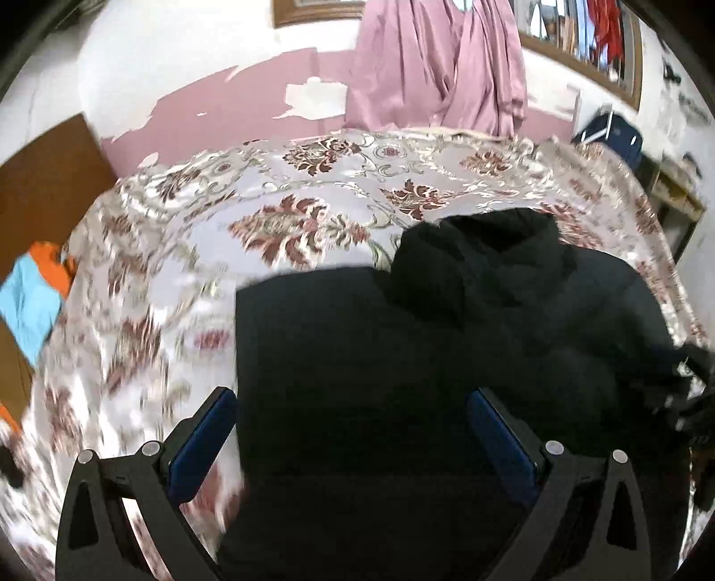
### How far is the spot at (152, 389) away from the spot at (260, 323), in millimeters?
140 millimeters

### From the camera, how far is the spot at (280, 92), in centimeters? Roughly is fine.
72 centimeters

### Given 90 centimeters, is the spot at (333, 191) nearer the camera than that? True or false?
true

